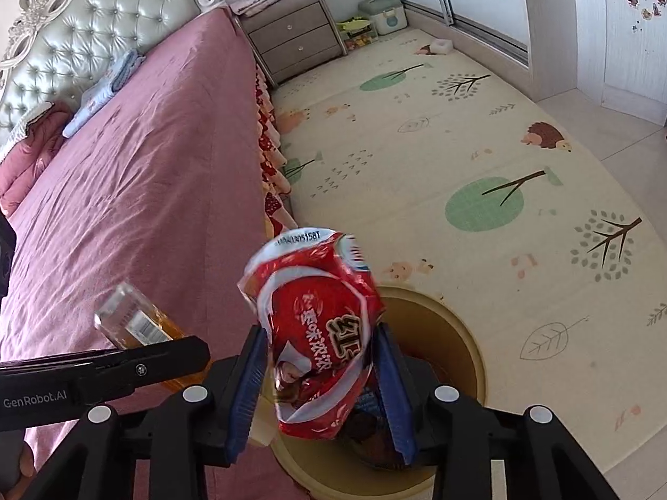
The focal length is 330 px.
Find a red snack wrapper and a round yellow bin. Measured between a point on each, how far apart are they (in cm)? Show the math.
Red snack wrapper: at (310, 287), depth ≈ 11.9 cm
Round yellow bin: at (428, 333), depth ≈ 45.8 cm
Offset in the image plane ≈ 20.0 cm
Depth offset = 45.8 - 11.9 = 33.9 cm
Distance = sqrt(offset in the image plane^2 + depth offset^2) = sqrt(20.0^2 + 33.9^2) = 39.4 cm
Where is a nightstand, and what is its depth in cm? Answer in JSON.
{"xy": [292, 35], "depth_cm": 135.0}
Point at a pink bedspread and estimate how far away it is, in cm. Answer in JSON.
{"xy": [150, 198], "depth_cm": 34.9}
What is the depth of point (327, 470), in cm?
36.3
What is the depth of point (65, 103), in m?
1.420
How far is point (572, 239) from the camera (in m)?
0.580
